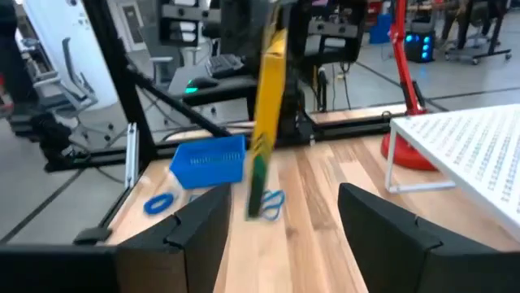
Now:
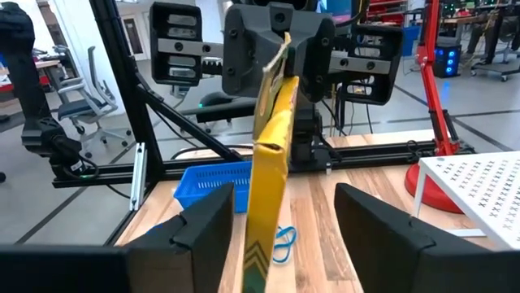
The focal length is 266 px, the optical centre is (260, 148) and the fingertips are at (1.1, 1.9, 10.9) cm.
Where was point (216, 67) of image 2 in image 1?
[213, 31]
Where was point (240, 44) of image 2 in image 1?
[235, 8]
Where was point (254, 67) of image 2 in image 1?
[250, 25]
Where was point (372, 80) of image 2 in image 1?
[344, 44]
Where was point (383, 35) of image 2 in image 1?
[352, 5]
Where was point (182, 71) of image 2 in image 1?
[183, 35]
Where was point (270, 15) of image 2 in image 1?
out of view
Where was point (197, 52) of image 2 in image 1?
[197, 17]
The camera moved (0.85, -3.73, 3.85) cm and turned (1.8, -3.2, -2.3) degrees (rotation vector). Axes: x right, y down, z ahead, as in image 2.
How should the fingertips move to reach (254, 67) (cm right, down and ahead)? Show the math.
In image 1: (250, 25)
Lens distortion: small
With the camera's turn undone = (250, 25) rotated by (-1.8, 3.2, 2.3) degrees = (270, 35)
Parallax in y = 35 - 67 = -32 px
Pixels from centre = 35 - 148 = -113 px
Depth = (focal length * move down - pixels from centre * move ahead) / parallax = (266 * (-3.73) - (-113) * 3.85) / (-32) = (-992.18 - (-435.05)) / (-32) = -557.13 / (-32) = 17.4 cm
Right of the camera = (x - centre x) * depth / focal length = (254 - 260) * 17.4 / 266 = -0.4 cm
Down from the camera = (y - centre y) * depth / focal length = (67 - 148) * 17.4 / 266 = -5.3 cm
From the fingertips = (right, down, depth) - fingertips = (-0.4, -5.3, 17.4) - (1.1, 1.9, 10.9) = (-1.5, -7.2, 6.5) cm
Is that point where the fingertips would close? no
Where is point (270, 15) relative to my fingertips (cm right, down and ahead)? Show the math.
In image 1: out of view, so can't triangulate
Depth ≈ 16.8 cm
Right of the camera = (x - centre x) * depth / focal length = (270 - 260) * 16.8 / 266 = 0.6 cm
Down from the camera = (y - centre y) * depth / focal length = (15 - 148) * 16.8 / 266 = -8.4 cm
From the fingertips = (right, down, depth) - fingertips = (0.6, -8.4, 16.8) - (1.1, 1.9, 10.9) = (-0.5, -10.3, 5.9) cm
Is that point where the fingertips would close? no
